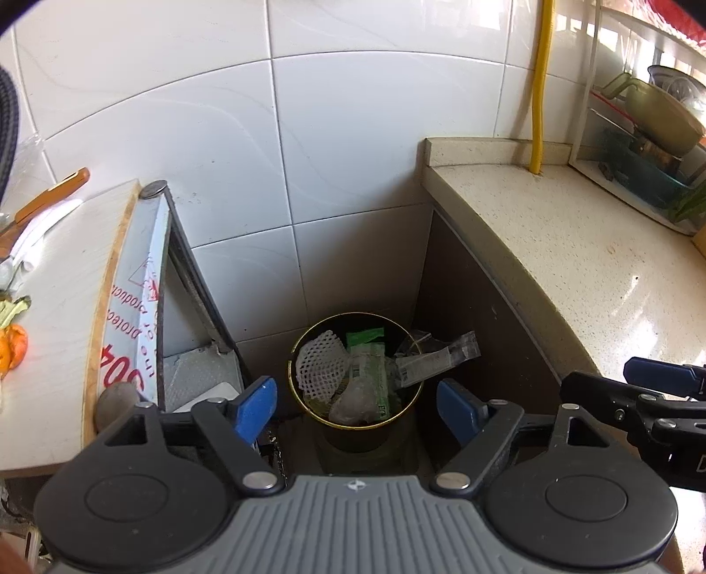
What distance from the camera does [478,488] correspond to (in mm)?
57

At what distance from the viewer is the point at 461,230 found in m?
0.438

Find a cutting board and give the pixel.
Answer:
(58, 287)

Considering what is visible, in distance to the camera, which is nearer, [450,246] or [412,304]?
[450,246]

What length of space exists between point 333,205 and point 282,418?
67.7 centimetres

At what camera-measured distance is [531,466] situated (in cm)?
5.8

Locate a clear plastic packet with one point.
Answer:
(438, 360)

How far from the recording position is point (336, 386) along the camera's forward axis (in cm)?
54.7

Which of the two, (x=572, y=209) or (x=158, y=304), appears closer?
(x=158, y=304)

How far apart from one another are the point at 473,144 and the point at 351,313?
367 millimetres

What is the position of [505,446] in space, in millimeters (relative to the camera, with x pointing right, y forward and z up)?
(37, 71, -35)

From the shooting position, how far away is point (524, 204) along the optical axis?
1.253 feet

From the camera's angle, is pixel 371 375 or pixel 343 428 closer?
pixel 343 428

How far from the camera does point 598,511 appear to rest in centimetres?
4.0

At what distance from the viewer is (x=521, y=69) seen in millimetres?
355

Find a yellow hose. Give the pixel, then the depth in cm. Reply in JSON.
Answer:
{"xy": [540, 84], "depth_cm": 36.0}

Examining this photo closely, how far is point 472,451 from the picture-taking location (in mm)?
69

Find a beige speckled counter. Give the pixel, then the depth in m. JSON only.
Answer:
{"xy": [573, 247], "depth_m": 0.324}

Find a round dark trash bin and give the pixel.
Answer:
[399,417]

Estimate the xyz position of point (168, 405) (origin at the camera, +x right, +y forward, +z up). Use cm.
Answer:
(-34.1, 50.6, -18.2)

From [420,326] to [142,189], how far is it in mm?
577

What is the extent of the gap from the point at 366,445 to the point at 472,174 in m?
0.535
